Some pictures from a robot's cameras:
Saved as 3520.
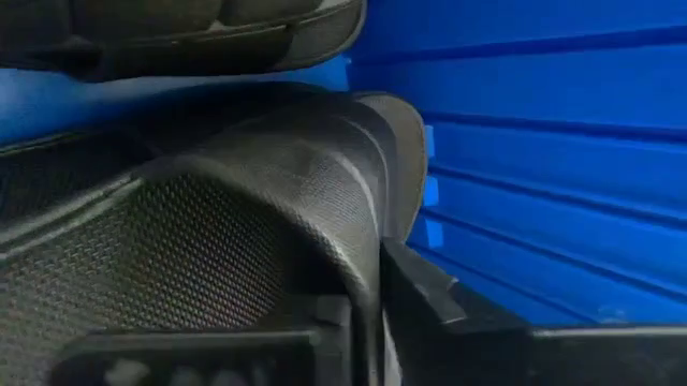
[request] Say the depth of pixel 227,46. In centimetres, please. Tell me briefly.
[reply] That's 14.8 cm.
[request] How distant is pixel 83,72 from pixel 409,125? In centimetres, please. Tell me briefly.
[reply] 14.6 cm or so.
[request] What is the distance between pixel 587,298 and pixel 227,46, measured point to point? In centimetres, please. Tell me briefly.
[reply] Best guess: 19.8 cm.
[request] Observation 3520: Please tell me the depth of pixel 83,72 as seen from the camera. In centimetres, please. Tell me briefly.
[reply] Pixel 83,72 sits about 12.7 cm away.
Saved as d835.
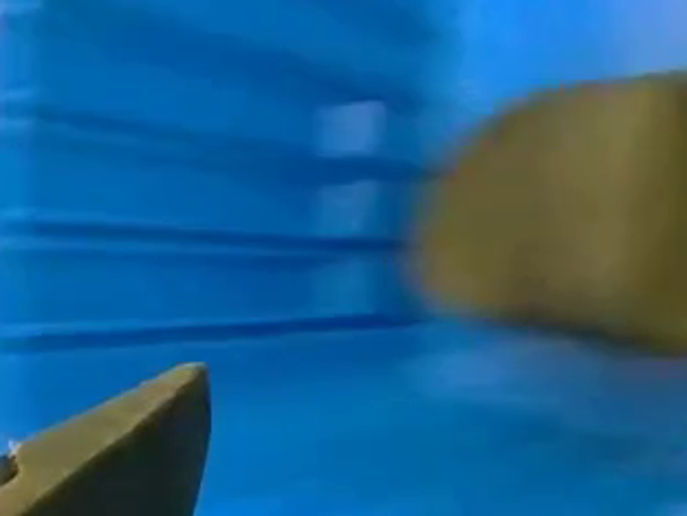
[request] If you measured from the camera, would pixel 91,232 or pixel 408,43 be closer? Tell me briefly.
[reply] Pixel 91,232, it seems.
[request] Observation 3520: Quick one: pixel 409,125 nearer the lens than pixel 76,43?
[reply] no
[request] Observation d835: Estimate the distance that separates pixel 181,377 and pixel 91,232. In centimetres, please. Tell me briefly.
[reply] About 13.4 cm.
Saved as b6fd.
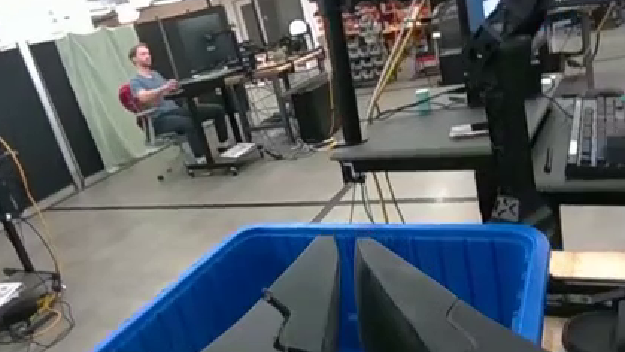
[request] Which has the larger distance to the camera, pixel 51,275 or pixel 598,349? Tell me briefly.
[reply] Pixel 51,275 lies farther out.
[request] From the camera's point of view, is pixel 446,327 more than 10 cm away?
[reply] no
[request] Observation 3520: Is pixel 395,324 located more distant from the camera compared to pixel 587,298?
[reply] no
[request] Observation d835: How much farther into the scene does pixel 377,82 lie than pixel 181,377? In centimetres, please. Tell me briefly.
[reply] 19.5 cm farther.
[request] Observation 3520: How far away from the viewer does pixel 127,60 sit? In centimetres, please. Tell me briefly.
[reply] Maybe 12.9 cm.
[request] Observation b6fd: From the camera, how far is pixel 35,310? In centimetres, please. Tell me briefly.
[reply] 287.5 cm.
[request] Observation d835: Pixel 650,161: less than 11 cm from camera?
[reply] no
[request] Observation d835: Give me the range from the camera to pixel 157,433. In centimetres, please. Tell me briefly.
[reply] Depth: 8.7 cm.
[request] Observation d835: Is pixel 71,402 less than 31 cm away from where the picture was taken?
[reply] yes
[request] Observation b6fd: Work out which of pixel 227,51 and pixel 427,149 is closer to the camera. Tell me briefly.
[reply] pixel 427,149
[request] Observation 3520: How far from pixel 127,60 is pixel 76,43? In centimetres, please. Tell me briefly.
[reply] The distance is about 1.7 cm.
